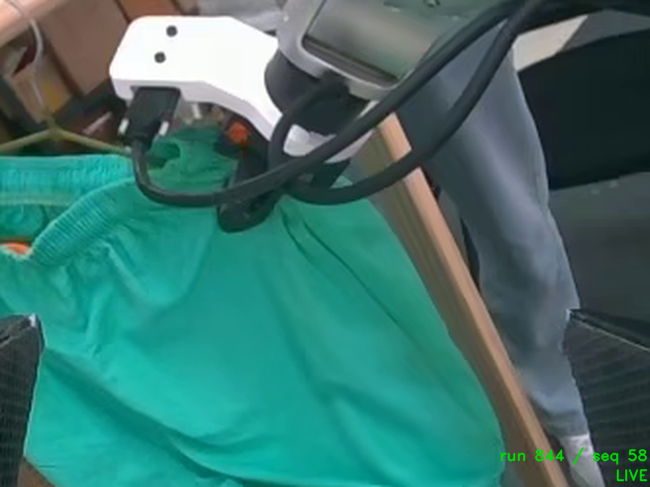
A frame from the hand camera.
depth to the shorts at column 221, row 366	19.8 inches
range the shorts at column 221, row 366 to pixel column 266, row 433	2.4 inches
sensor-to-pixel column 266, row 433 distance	20.6 inches
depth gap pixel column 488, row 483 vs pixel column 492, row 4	11.2 inches
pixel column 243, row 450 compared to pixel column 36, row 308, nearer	pixel column 36, row 308
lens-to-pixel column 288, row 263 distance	18.9 inches
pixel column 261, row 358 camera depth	20.0 inches
